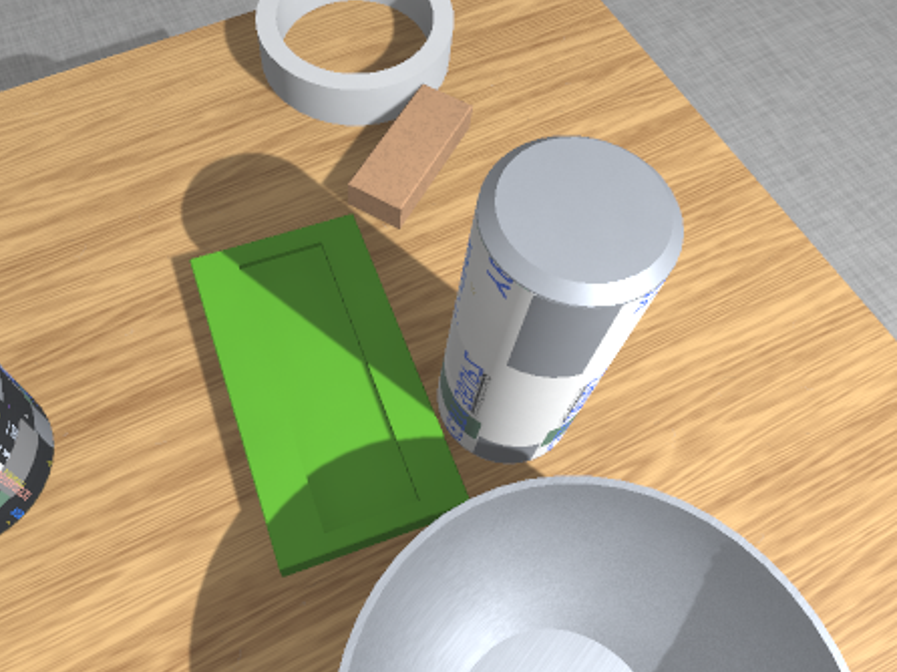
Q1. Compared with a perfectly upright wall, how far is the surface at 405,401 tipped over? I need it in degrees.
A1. 90

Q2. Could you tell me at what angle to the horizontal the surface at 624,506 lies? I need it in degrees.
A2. 80

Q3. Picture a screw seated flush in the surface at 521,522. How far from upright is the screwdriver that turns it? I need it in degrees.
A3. 66

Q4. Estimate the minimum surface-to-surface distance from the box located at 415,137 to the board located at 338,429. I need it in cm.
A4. 1.1

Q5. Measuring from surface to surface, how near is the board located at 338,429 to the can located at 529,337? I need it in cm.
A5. 0.4

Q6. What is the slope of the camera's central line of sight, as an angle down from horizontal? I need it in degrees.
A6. 63

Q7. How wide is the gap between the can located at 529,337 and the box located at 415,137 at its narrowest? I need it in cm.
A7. 6.5

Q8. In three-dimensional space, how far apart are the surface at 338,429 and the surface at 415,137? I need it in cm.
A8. 14.0

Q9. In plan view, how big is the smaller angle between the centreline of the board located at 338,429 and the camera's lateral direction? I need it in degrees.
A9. 68

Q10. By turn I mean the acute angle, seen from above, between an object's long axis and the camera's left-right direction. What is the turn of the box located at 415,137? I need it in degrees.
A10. 62

